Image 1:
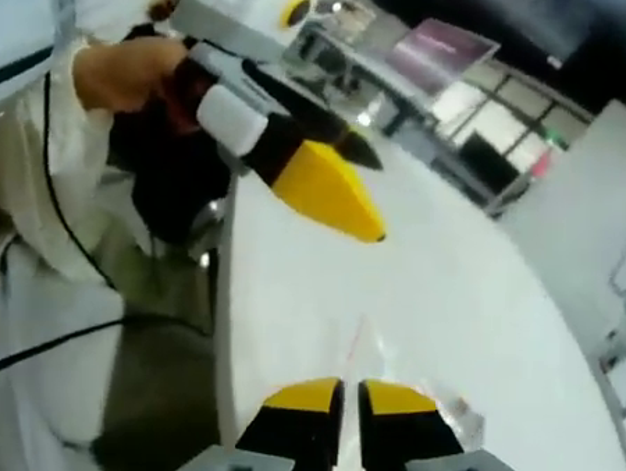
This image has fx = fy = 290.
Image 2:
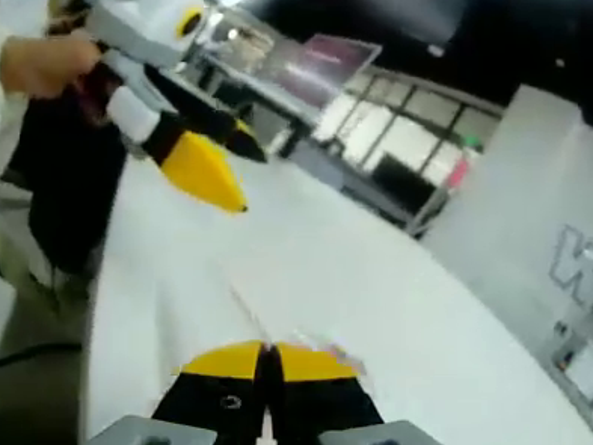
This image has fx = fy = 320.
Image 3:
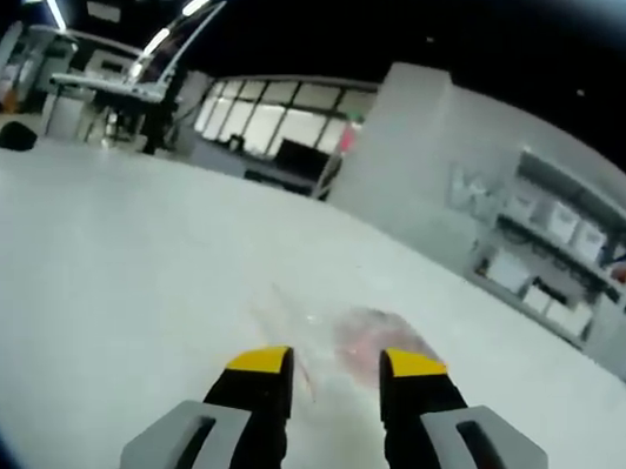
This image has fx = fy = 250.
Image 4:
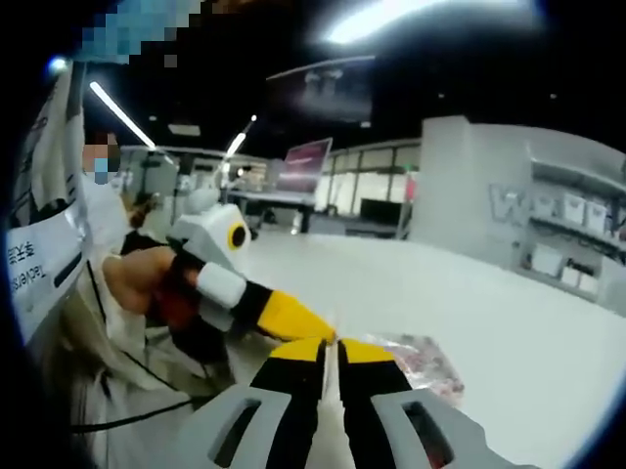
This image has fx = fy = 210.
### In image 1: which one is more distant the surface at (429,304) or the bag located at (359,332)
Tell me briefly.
Farther: the surface at (429,304)

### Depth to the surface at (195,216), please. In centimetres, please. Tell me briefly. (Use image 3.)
Looks like 28.5 centimeters.

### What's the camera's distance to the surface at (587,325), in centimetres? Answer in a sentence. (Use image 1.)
The surface at (587,325) sits about 162.0 centimeters away.

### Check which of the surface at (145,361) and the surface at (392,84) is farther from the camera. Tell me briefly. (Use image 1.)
Looks like the surface at (392,84).

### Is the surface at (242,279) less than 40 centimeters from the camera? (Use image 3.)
yes

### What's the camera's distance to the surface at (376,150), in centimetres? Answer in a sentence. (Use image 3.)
The surface at (376,150) sits about 259.3 centimeters away.

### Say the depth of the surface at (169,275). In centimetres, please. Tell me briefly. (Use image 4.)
Roughly 13.2 centimeters.

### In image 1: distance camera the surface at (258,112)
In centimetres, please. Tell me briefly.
Depth: 11.9 centimeters.

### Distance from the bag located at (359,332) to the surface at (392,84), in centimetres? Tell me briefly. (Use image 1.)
About 56.9 centimeters.

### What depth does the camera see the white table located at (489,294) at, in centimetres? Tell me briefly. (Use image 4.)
Looks like 38.4 centimeters.

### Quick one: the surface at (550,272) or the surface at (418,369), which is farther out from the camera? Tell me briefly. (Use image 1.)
the surface at (550,272)

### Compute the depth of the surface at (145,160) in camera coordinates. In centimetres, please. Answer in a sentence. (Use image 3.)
Its depth is about 44.8 centimeters.

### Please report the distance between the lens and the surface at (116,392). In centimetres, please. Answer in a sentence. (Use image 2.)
It's about 9.6 centimeters away.

